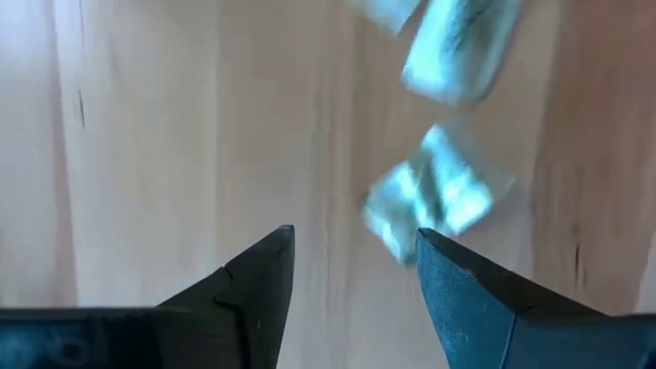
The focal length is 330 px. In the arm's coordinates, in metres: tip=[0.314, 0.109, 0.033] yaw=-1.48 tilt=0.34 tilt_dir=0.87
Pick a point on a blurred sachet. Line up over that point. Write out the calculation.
Blurred sachet: at (436, 195)
Spot straight below the gripper: (373, 223)
Offset right in the picture ≈ 0.025 m
Offset up in the picture ≈ 0.013 m
Picture right, in the arm's axes = (cos(yaw), sin(yaw)) = (cos(-1.48), sin(-1.48)) = (0.091, -0.996)
Picture up, in the arm's axes = (-sin(yaw), cos(yaw)) = (0.996, 0.091)
Move = offset right × picture right + offset up × picture up = 0.025 × (0.091, -0.996) + 0.013 × (0.996, 0.091) = (0.015, -0.024) m
Target = tip + move = (0.314, 0.109) + (0.015, -0.024) = (0.329, 0.085) m
Length of the move = √(0.015² + (-0.024)²) = 0.028 m
Lined up before the move (within 0.02 m)? 0.028 ≥ 0.02, so no
